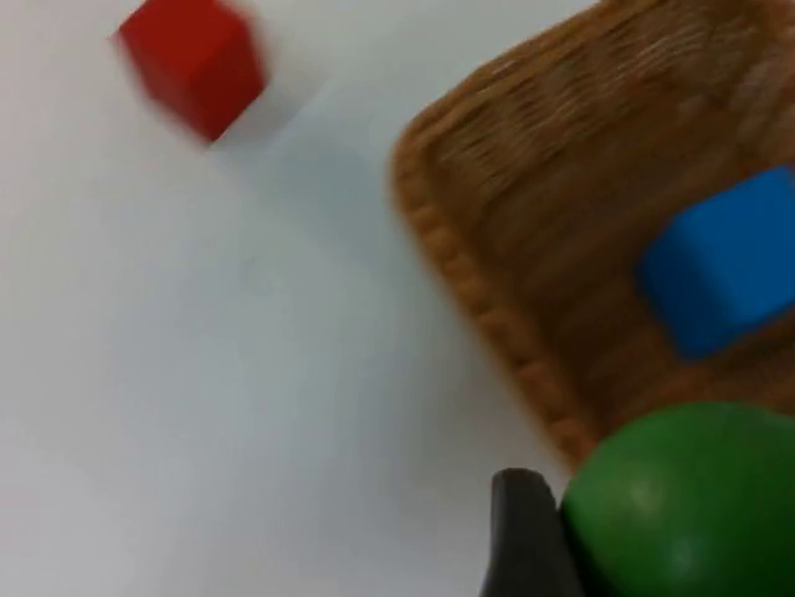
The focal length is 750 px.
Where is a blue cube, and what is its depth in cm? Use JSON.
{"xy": [716, 274], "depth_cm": 28.3}
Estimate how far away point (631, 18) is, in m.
0.33
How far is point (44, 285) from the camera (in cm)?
36.1
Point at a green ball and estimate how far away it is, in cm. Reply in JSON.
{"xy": [677, 509], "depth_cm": 9.4}
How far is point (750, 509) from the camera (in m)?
0.09
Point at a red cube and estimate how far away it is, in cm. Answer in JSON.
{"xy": [191, 50], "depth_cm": 34.2}
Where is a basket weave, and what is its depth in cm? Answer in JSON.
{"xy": [537, 179], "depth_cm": 35.7}
